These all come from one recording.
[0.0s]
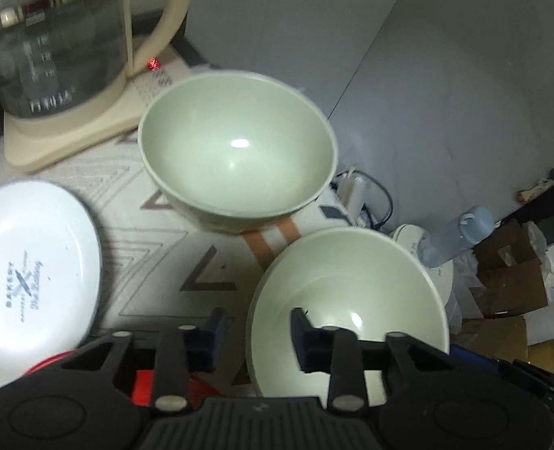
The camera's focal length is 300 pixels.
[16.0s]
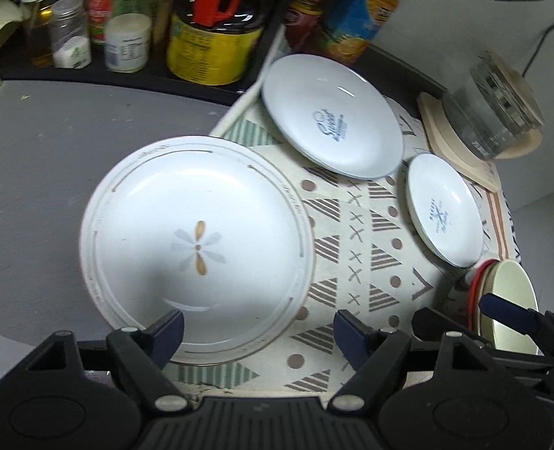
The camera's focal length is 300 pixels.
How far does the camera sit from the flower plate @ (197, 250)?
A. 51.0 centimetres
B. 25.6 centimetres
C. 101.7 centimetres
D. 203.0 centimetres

B.

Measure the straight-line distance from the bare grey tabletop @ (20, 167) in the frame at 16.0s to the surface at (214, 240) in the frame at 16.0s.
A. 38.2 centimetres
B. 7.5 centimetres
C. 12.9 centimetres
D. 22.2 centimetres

D.

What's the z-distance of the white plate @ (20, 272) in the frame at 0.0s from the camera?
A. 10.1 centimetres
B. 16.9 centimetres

B.

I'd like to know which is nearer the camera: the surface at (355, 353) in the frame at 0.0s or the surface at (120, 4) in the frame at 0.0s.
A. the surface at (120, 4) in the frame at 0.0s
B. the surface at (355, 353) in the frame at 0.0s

B.

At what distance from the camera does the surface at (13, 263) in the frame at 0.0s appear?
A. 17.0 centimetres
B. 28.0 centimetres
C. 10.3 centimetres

A.

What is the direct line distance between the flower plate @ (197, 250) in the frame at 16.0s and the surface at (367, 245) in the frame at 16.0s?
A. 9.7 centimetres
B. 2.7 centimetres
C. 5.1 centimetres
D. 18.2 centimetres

D.

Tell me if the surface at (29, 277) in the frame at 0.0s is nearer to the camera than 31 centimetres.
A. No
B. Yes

B.

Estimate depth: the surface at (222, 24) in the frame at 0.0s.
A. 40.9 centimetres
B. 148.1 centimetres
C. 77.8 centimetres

A.

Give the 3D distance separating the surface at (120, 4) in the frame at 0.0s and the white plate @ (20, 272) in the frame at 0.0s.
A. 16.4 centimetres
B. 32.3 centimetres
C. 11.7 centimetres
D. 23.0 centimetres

D.

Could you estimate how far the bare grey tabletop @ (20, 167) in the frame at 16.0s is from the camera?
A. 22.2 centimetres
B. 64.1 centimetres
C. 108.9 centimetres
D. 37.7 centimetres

A.

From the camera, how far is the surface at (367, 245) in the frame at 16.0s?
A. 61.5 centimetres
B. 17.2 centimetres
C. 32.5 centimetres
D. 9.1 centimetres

C.

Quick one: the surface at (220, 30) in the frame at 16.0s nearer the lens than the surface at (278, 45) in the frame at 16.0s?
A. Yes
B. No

A.

